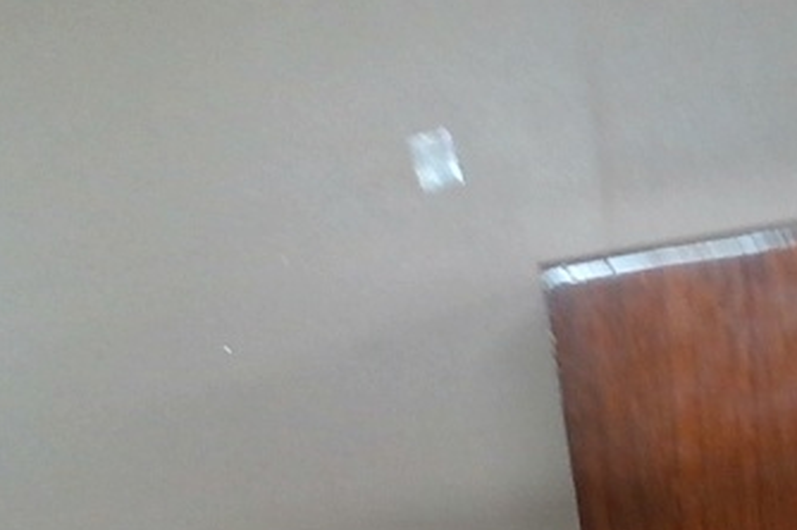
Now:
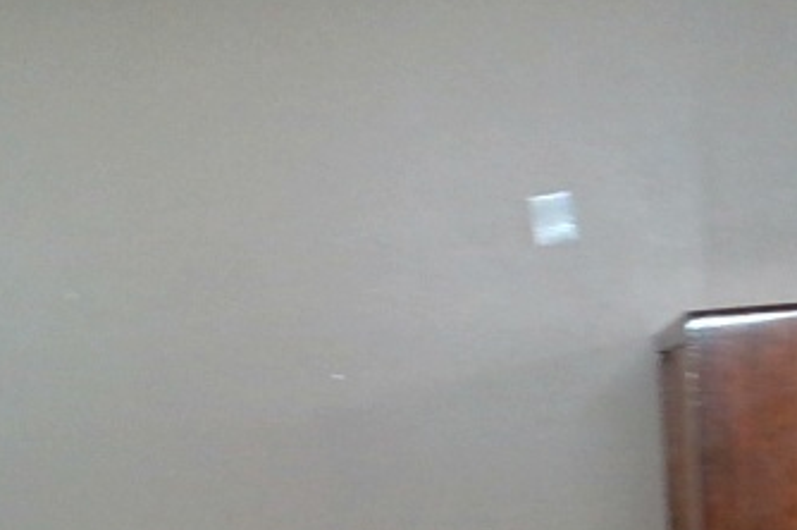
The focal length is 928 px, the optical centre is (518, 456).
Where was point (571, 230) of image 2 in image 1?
[456, 172]
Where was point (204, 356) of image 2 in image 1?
[84, 340]
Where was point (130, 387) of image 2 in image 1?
[11, 380]
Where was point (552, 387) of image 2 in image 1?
[452, 342]
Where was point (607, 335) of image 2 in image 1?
[504, 282]
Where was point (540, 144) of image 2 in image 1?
[414, 81]
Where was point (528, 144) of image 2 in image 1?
[401, 82]
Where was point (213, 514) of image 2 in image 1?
[115, 504]
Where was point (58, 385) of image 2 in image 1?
out of view
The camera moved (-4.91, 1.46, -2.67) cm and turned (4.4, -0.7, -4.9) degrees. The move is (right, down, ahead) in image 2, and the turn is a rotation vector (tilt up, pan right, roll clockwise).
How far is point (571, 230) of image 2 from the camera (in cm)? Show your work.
Match in image 1: (456, 172)
Lens distortion: small
With the camera's turn undone = (456, 172) rotated by (-4.4, 0.7, 4.9) degrees = (489, 245)
Shift in x = 489 - 571 = -82 px
Pixels from centre = 489 - 518 = -29 px
Depth = (focal length · move right - pixels from centre · move ahead) / shift = (928 · (-4.91) - (-29) · (-2.67)) / (-82) = (-4556.48 - 77.43) / (-82) = -4633.91 / (-82) = 56.5 cm
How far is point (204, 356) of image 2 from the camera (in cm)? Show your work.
Match in image 1: (84, 340)
Lens distortion: small
With the camera's turn undone = (84, 340) rotated by (-4.4, 0.7, 4.9) degrees = (109, 377)
Shift in x = 109 - 204 = -95 px
Pixels from centre = 109 - 518 = -409 px
Depth = (focal length · move right - pixels from centre · move ahead) / shift = (928 · (-4.91) - (-409) · (-2.67)) / (-95) = (-4556.48 - 1092.03) / (-95) = -5648.51 / (-95) = 59.5 cm
